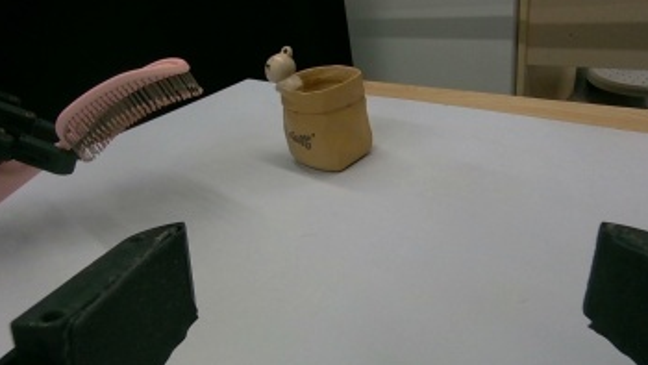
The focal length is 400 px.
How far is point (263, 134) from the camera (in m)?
0.48
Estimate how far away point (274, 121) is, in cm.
51.1
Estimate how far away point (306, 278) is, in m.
0.26
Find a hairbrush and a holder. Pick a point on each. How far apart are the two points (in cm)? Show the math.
Hairbrush: pixel (117, 99), depth ≈ 30.9 cm
Holder: pixel (326, 117), depth ≈ 33.9 cm
Difference across the image ≈ 16.0 cm
Depth difference = 33.9 - 30.9 = 3.0 cm
Distance = sqrt(difference across the image^2 + depth difference^2) = sqrt(16.0^2 + 3.0^2) = 16.3 cm
